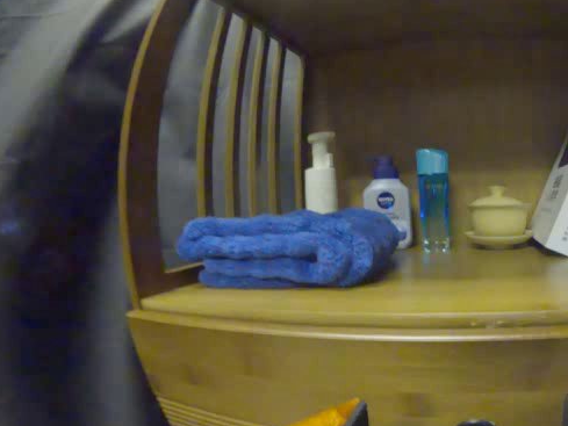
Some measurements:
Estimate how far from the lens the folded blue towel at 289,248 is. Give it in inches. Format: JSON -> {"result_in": 11.4}
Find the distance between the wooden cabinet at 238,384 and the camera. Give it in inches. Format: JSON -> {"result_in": 9.5}
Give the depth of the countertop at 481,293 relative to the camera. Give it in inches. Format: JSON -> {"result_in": 8.5}
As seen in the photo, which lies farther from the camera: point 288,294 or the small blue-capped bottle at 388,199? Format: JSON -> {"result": "small blue-capped bottle at 388,199"}
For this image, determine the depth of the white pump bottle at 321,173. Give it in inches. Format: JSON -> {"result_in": 20.4}
